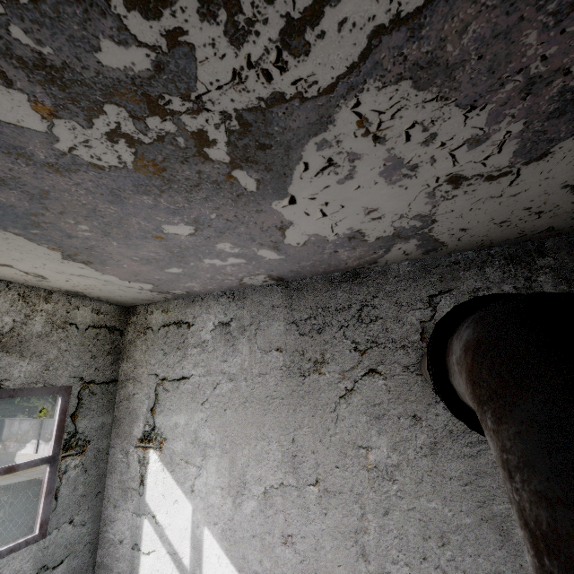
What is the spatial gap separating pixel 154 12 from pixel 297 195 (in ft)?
5.77

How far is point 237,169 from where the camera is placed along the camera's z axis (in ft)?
8.29

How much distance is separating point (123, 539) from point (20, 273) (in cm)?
530

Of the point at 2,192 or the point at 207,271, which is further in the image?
the point at 207,271

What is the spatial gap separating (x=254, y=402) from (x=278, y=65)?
16.3 feet

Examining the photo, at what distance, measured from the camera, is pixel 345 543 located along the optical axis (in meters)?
4.19

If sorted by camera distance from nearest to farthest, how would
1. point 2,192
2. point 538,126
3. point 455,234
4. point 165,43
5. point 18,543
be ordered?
point 165,43, point 538,126, point 2,192, point 455,234, point 18,543

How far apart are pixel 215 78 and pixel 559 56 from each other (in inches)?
80.8

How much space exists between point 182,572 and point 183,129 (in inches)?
268

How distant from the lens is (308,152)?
2.37 meters

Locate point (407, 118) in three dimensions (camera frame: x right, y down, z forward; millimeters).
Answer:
(878, -1223, 2088)

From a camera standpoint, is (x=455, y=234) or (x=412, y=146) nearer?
(x=412, y=146)

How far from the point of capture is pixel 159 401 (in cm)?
604

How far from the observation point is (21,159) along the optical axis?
2.31 metres

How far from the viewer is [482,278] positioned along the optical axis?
173 inches

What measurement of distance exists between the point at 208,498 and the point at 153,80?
20.0 feet

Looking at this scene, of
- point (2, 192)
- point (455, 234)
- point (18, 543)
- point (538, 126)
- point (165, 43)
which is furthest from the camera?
point (18, 543)

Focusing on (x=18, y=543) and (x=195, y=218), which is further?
(x=18, y=543)

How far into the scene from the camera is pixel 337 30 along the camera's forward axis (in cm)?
153

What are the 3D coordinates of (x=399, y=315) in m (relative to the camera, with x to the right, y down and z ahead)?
(1.84, 0.46, 4.70)

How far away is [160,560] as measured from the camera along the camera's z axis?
516 cm

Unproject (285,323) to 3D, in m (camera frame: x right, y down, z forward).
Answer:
(-0.03, 0.69, 5.42)

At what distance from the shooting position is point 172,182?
8.75 feet
